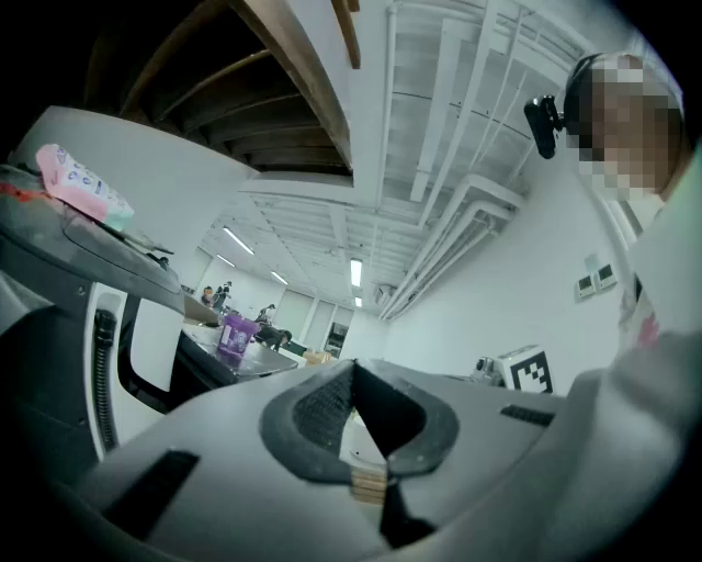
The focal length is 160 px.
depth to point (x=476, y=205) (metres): 1.0
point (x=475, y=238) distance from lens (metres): 1.3
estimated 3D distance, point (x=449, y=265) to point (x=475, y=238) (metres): 0.5
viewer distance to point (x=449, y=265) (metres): 1.8
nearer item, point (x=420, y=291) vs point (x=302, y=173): point (x=302, y=173)
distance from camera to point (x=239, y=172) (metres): 1.5
